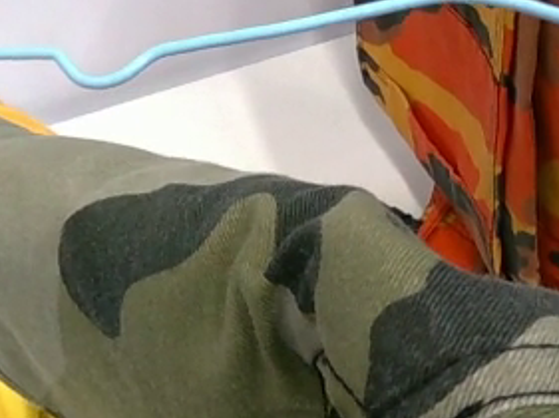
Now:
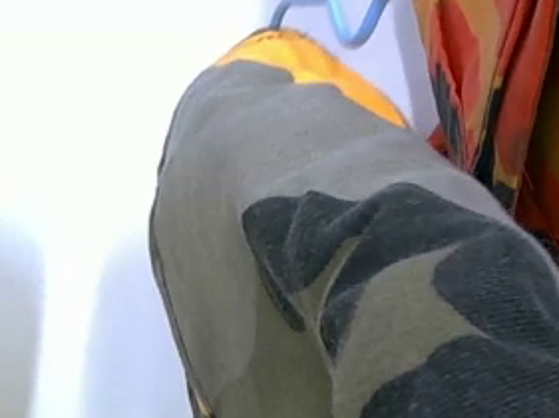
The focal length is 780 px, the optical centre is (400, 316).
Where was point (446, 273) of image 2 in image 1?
moved
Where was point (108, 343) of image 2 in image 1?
out of view
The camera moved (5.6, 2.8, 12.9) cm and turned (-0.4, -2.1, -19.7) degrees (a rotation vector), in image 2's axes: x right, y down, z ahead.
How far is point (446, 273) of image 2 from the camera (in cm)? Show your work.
In image 1: it moved, so can't triangulate
Depth ~ 10.3 cm
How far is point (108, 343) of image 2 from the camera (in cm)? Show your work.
In image 1: out of view, so can't triangulate
Depth ~ 37.5 cm
